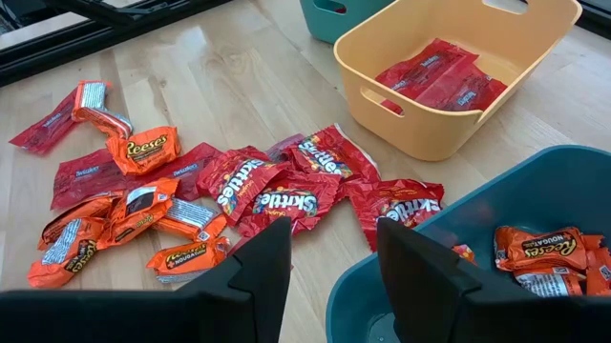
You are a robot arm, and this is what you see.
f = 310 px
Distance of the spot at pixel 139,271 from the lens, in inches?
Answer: 10.4 inches.
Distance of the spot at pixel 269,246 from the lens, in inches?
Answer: 3.1 inches.
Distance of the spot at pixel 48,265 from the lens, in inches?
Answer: 10.3 inches.
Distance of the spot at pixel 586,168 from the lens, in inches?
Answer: 7.7 inches.
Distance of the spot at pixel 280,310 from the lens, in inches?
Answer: 3.3 inches.
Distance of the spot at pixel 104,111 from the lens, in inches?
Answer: 14.7 inches.
